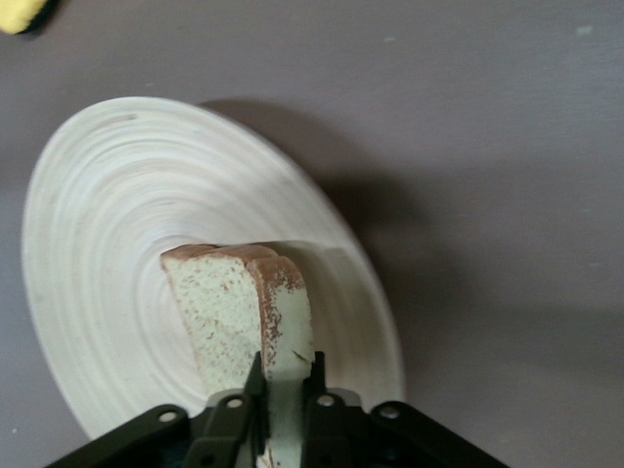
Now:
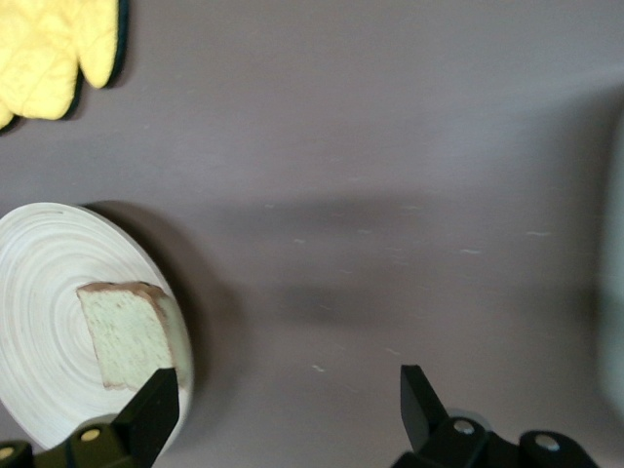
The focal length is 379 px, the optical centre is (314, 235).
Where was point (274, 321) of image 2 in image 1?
[574, 300]
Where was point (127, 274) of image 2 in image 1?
[253, 223]
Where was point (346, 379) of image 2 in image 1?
out of view
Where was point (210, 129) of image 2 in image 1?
out of view
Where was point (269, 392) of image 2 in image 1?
[548, 443]
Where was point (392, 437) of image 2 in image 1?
out of view
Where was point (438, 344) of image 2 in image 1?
out of view
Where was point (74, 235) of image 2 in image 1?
[159, 161]
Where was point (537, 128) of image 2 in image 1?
out of view
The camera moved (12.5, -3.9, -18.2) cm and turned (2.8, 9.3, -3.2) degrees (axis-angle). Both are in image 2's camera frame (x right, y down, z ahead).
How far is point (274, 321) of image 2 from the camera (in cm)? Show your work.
Same point in image 1: (574, 300)
Lens distortion: small
Without the rotation = (574, 300) rotated by (-2.8, -9.3, 3.2) degrees = (490, 324)
Parallax in x = 490 − 274 = 216 px
Pixels from centre = 490 − 314 = 176 px
Depth = (focal length × move right − pixels from centre × move ahead) ÷ parallax = (379 × 12.5 − 176 × (-18.2)) ÷ 216 = (4737.5 − (-3203.2)) ÷ 216 = 7940.7 ÷ 216 = 36.8 cm
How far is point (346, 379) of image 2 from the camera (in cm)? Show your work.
Same point in image 1: out of view, so can't triangulate
Depth ≈ 34.9 cm
